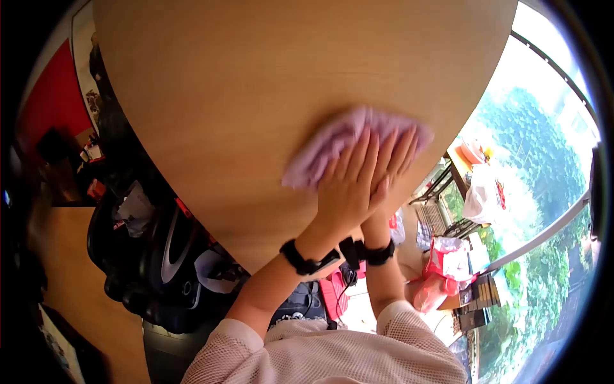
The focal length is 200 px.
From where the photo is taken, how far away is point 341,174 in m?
0.254

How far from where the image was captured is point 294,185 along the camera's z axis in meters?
0.293

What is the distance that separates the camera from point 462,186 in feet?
3.666

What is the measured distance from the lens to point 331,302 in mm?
1234

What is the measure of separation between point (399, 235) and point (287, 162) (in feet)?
4.765

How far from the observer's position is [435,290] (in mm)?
1118

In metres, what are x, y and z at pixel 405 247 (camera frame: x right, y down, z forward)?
(0.913, 0.503, 1.592)

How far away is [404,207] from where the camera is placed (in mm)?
1849

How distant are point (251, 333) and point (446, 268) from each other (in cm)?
141.1

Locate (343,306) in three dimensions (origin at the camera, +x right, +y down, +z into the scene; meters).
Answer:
(0.272, 0.830, 1.245)

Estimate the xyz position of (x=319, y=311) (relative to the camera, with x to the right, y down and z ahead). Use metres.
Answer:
(0.095, 0.833, 1.197)

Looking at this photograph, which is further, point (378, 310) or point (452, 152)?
point (452, 152)

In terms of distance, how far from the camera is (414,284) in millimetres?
1377

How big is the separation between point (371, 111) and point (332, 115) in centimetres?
4.4

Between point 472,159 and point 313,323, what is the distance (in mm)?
1638

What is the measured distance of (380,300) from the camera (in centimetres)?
32.7

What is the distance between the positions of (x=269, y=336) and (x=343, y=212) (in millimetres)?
371

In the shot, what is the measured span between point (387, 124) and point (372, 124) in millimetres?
19

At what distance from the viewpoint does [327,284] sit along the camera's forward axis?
4.268 ft
